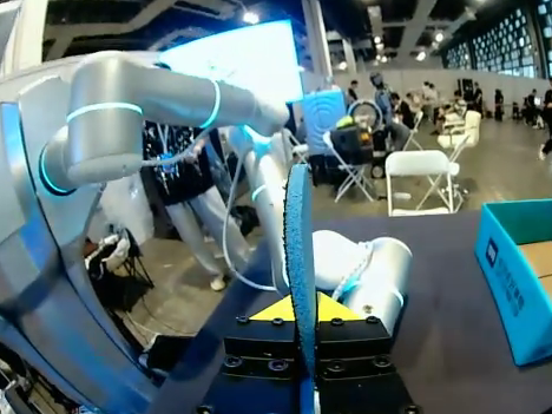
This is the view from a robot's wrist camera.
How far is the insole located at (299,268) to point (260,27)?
6.3 ft
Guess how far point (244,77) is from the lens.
5.3 ft
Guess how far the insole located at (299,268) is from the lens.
0.3 ft
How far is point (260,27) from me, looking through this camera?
4.8 ft
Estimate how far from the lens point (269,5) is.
14.7 ft
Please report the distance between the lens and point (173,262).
7.7 ft
